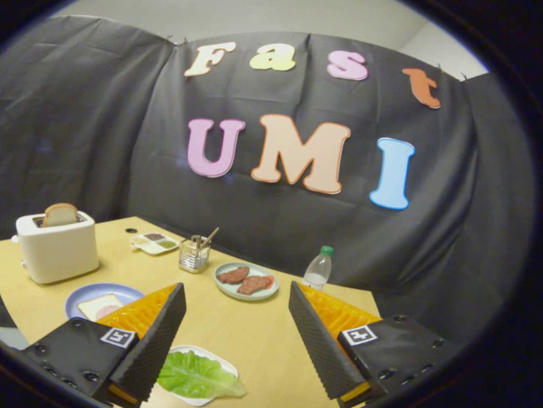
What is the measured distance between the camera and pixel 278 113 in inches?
30.92

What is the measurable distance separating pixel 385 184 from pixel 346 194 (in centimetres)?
16.9

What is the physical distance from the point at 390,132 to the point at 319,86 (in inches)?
14.44

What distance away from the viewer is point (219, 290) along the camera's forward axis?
1.746 feet

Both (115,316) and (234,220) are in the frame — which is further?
(234,220)

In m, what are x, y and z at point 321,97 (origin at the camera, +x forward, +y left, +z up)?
(0.734, -0.226, 0.504)

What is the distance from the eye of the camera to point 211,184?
895mm

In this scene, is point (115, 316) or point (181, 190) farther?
point (181, 190)

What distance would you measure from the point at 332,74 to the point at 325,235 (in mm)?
799

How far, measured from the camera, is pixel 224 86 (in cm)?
83.2

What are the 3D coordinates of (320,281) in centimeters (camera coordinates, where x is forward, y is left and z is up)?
(47.8, -13.1, -22.4)

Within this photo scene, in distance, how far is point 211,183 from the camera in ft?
2.93

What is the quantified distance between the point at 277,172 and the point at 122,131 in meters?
0.91

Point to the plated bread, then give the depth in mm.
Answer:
(99, 305), 269 mm

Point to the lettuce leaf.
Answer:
[196, 375]

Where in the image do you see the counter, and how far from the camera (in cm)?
(237, 331), 38.8 cm

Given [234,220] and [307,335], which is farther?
[234,220]

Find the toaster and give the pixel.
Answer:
(57, 246)

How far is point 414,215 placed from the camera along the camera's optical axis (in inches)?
26.55

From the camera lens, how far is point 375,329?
6.9 centimetres

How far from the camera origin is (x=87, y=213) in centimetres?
77.2
